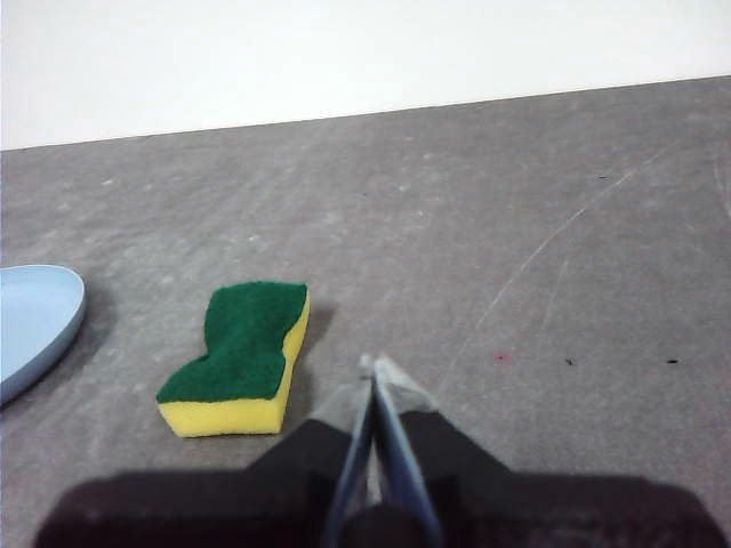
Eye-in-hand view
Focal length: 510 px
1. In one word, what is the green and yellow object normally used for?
Cleaning
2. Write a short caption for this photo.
A two-coloured sponge lies on a scuffed grey surface near a pale blue dish.
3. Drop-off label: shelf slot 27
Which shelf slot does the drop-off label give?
The label gives shelf slot 27.
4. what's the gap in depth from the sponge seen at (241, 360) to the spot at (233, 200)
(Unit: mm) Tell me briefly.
My estimate is 286 millimeters.
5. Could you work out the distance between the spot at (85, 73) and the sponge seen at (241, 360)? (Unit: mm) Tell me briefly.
They're about 748 millimeters apart.
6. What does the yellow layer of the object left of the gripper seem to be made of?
Soft foam
